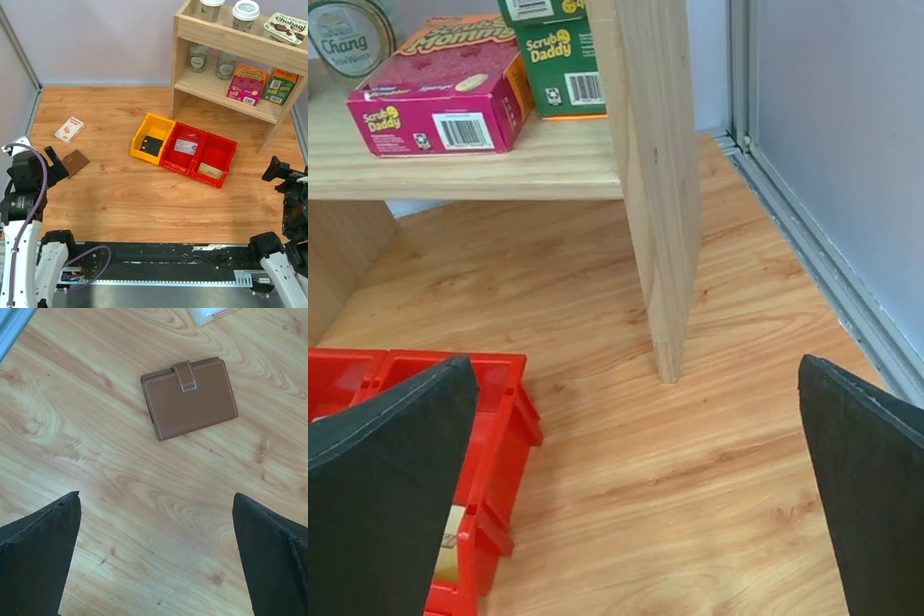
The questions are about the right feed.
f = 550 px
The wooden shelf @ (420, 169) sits 37 centimeters from the camera.
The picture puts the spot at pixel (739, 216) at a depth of 61 centimeters.
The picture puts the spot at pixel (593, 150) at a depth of 35 centimeters.
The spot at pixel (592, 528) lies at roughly 41 centimeters from the camera.
